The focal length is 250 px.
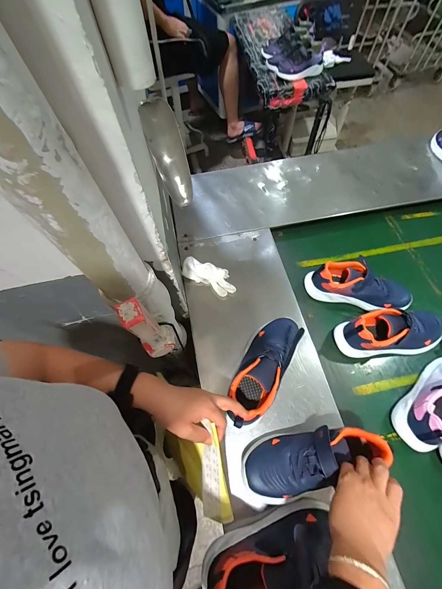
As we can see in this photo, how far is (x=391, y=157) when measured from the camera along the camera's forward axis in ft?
2.634

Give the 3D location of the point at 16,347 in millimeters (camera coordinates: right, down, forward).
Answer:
(-250, 65, 307)

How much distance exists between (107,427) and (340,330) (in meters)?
0.526

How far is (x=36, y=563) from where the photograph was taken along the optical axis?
15.0 centimetres

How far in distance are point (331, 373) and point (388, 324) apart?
166mm

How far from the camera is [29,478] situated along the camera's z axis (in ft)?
0.589

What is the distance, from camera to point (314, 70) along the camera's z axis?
1.048 metres

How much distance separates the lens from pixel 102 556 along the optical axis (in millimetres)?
179

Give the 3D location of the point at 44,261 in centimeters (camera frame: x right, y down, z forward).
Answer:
(-24.8, -4.6, 35.2)

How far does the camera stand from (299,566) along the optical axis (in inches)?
13.82

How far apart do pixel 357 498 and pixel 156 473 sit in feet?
0.928

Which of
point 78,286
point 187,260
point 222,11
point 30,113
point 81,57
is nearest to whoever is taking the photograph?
point 30,113

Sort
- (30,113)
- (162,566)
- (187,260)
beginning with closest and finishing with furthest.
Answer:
1. (30,113)
2. (162,566)
3. (187,260)

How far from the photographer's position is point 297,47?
102.1 cm

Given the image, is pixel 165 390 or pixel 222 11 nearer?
pixel 165 390

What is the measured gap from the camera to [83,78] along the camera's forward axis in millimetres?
192

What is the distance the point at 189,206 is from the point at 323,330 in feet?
1.732

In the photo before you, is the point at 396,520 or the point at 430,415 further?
the point at 430,415

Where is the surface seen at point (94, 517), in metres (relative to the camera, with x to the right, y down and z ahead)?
(-0.098, 0.172, 0.194)

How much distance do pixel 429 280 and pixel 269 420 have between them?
0.589 m

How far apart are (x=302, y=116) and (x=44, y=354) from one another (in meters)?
2.193

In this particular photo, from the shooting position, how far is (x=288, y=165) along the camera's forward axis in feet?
2.821

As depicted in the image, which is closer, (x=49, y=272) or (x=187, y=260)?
(x=49, y=272)
